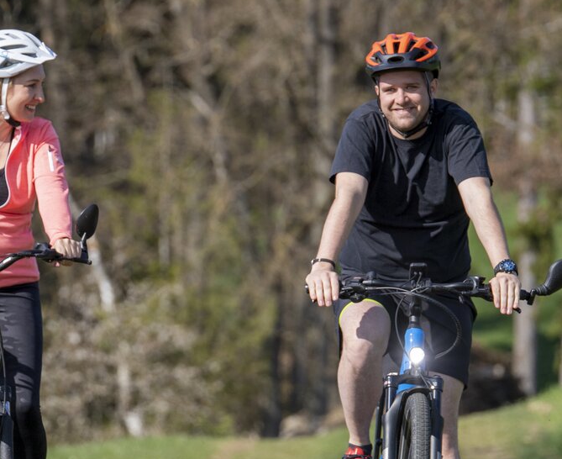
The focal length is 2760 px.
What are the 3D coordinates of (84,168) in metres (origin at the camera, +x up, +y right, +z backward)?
(1.27, -4.10, -57.57)

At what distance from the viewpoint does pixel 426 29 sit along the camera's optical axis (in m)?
50.8

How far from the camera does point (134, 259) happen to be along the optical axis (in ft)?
185

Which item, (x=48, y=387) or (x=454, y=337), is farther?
(x=48, y=387)

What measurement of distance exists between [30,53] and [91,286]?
4399cm

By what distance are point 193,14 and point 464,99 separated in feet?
24.6

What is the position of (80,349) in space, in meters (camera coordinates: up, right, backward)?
(-2.31, -3.88, -53.29)

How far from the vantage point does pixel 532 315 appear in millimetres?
57133

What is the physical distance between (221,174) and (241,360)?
4.61 metres

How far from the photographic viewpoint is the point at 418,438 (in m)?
10.6

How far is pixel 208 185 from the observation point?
196ft

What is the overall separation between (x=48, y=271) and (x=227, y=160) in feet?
27.7

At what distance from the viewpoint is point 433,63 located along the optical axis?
11280mm

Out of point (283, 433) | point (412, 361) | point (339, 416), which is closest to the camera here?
point (412, 361)

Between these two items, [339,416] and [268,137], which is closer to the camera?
[339,416]

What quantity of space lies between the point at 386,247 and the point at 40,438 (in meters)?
1.66

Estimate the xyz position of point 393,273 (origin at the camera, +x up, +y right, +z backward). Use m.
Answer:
(-0.18, 0.47, -11.50)

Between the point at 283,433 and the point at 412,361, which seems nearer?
the point at 412,361

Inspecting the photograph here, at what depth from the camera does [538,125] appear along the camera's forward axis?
54.4 meters

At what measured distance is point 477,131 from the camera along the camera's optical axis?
11.2 meters

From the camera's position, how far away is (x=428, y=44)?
11.4m

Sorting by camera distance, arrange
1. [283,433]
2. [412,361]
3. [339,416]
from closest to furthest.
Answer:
[412,361]
[339,416]
[283,433]

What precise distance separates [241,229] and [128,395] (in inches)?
243
